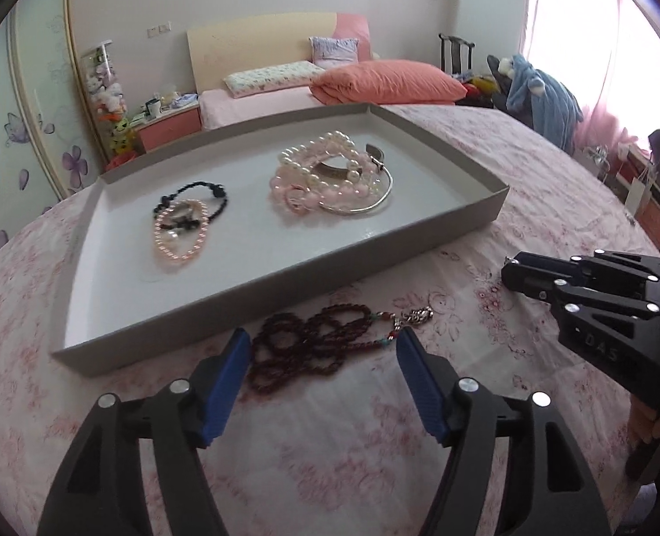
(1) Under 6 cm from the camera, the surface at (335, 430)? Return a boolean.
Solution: False
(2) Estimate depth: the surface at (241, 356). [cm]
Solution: 10.0
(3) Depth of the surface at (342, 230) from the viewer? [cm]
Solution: 18.0
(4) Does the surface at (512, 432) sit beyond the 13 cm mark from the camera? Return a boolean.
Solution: False
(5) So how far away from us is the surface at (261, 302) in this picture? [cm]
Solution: 12.4
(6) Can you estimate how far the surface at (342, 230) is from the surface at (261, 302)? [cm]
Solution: 8.1
